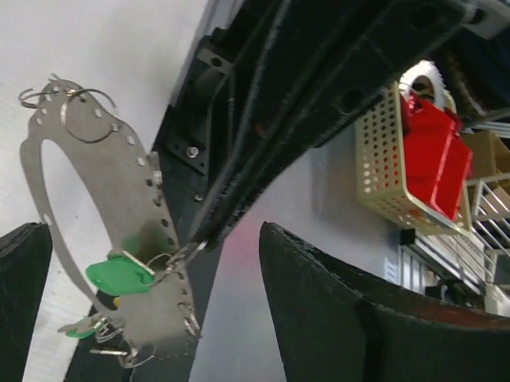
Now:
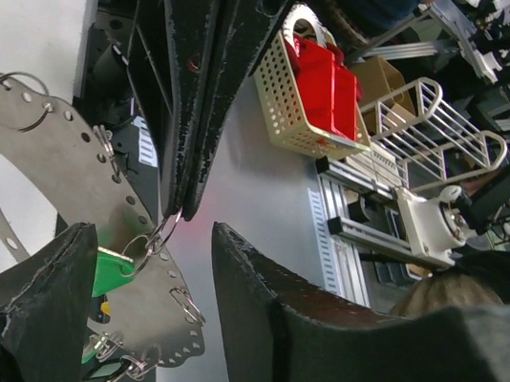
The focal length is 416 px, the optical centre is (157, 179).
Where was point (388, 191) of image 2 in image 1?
[476, 284]
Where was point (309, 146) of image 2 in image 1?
[399, 214]
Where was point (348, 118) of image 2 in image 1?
[451, 195]
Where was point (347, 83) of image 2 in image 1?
[460, 157]
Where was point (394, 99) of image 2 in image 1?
[499, 183]
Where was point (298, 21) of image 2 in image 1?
[419, 77]
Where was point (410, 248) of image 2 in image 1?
hidden
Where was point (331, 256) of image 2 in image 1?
hidden
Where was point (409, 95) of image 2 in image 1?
out of view
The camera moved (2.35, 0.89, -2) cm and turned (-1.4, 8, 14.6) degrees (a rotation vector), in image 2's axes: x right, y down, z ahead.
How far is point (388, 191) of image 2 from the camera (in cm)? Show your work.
In image 1: (476, 284)
Lens distortion: too large to triangulate
Depth by eye ≈ 80.8 cm
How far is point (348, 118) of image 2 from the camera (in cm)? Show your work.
In image 1: (451, 195)
Lens distortion: too large to triangulate
Depth by eye ≈ 71.1 cm
